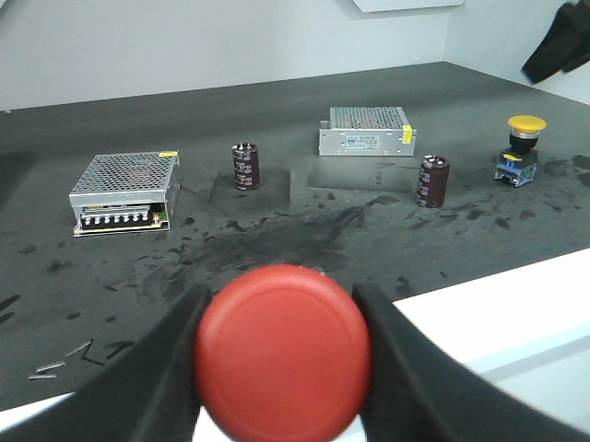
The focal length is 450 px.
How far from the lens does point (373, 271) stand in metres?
0.41

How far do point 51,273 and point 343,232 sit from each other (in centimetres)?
27.8

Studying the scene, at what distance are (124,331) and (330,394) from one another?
0.966ft

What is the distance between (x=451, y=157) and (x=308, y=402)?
0.58 metres

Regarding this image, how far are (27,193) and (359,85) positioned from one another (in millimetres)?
661

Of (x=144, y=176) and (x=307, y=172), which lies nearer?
(x=144, y=176)

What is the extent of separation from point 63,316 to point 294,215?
241mm

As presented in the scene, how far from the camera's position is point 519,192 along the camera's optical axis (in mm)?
530

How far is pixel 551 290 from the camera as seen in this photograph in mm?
346

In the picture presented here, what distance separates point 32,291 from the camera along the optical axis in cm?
39.4

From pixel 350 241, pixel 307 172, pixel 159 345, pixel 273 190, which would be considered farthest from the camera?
pixel 307 172

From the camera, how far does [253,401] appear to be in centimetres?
9.2

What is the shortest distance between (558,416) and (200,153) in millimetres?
514

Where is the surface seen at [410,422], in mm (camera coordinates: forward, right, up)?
(70, 19, -34)

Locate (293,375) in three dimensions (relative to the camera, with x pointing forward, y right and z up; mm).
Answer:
(93, 2, -36)

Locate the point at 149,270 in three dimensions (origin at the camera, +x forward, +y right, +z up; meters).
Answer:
(0.416, -0.123, -0.063)

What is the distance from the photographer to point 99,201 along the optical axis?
0.47 m

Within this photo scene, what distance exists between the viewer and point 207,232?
0.47 meters

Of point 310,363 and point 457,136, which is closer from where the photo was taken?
point 310,363

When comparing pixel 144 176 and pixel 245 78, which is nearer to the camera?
pixel 144 176

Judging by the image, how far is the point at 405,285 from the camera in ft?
1.28

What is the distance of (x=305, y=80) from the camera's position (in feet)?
3.31

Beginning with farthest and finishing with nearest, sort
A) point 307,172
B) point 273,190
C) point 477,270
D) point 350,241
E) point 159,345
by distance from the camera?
point 307,172 > point 273,190 > point 350,241 > point 477,270 > point 159,345
